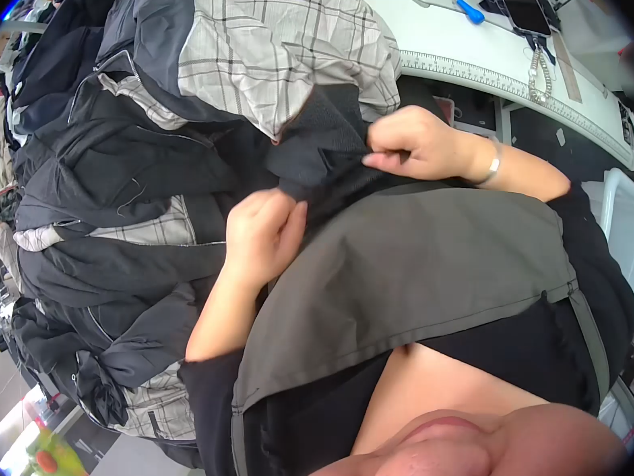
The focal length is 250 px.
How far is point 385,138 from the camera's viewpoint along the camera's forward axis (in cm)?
20.7

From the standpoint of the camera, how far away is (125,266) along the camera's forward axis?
28.5 cm

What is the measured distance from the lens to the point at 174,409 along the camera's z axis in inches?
13.47

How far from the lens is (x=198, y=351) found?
280mm

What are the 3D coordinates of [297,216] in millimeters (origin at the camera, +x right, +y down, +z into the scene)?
(-19, -21, 242)

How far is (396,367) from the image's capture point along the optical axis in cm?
17.5

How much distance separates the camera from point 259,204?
22.6cm

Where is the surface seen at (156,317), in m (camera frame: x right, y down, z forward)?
(-0.252, 0.123, 0.316)

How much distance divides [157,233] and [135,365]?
0.222m

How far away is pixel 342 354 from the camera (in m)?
0.163

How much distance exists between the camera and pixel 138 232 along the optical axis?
314 millimetres

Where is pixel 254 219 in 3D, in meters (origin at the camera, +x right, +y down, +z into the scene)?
(-0.057, -0.017, 0.223)

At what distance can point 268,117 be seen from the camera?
0.190 meters
